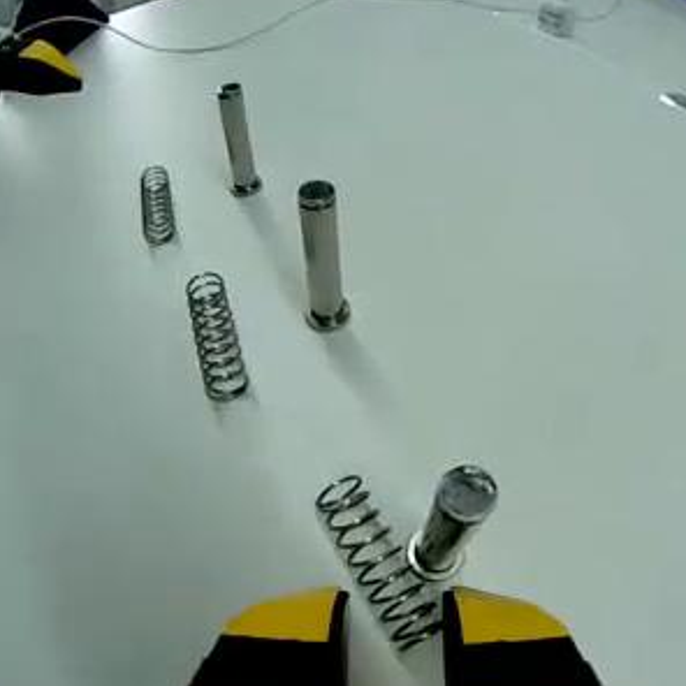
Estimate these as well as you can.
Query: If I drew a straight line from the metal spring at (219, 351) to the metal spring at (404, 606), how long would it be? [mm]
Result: 109 mm
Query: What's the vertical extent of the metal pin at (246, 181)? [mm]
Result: 56 mm
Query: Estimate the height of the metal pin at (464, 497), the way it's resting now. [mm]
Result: 59 mm
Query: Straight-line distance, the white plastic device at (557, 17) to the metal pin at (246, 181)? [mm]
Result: 397 mm
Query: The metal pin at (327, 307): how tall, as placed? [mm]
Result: 58 mm
